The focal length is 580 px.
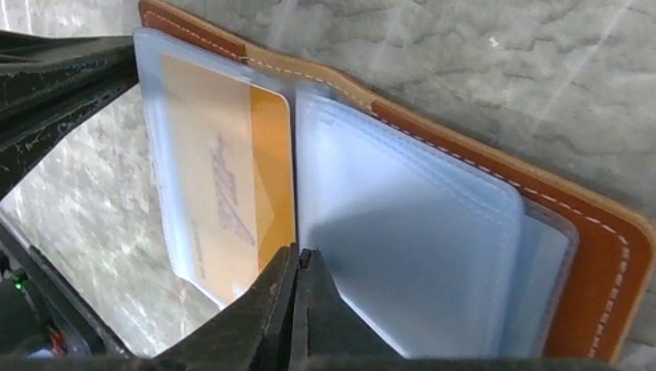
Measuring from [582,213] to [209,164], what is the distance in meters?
0.107

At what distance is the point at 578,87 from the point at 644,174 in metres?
0.017

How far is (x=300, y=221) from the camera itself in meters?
0.151

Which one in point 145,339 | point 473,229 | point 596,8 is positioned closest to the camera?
point 596,8

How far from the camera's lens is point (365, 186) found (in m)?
0.131

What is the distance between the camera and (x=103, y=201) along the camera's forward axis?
0.930 feet

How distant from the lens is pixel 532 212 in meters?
0.106

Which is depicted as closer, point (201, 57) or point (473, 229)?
point (473, 229)

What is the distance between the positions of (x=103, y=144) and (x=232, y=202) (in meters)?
0.113

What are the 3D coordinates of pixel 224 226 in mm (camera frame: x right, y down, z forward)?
(-32, 13, 179)

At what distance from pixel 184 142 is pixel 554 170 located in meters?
0.112

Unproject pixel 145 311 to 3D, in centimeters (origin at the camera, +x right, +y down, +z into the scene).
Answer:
(-9.6, 6.6, 30.2)

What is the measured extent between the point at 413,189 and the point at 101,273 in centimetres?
26.5

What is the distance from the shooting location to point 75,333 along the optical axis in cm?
39.7

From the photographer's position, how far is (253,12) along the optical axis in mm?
147

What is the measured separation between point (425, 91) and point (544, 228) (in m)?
0.036

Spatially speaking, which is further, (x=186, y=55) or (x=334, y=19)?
(x=186, y=55)

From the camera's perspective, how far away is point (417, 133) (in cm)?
12.1

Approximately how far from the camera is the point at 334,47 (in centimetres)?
13.0

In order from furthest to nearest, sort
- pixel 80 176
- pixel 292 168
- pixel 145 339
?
pixel 145 339, pixel 80 176, pixel 292 168

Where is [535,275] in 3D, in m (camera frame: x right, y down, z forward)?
(0.039, 0.017, 0.109)

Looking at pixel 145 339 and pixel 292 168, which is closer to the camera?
pixel 292 168

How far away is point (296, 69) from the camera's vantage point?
5.49 inches
